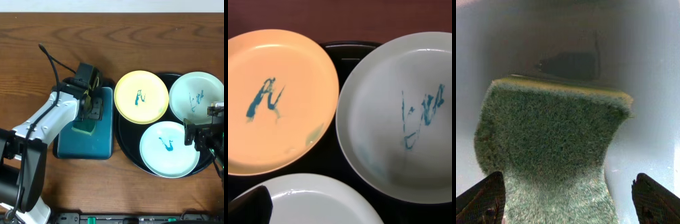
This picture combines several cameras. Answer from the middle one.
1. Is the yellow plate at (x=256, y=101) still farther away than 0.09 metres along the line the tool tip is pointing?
Yes.
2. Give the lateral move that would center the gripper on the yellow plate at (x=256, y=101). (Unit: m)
Left: 0.140 metres.
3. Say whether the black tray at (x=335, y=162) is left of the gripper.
Yes.
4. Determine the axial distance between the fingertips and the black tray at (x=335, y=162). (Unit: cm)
11.9 centimetres.
